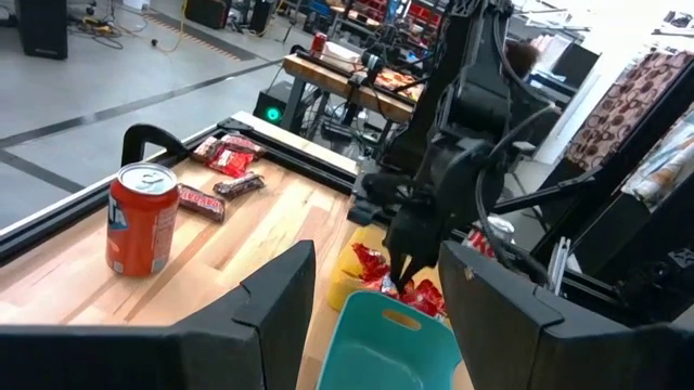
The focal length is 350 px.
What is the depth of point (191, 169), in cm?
61.6
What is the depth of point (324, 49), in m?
1.928
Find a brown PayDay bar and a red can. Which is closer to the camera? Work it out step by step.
Brown PayDay bar: at (198, 202), depth ≈ 52.7 cm
Red can: at (143, 195), depth ≈ 34.5 cm
Comparison: 34.5 < 52.7
Answer: red can
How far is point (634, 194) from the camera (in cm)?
239.2
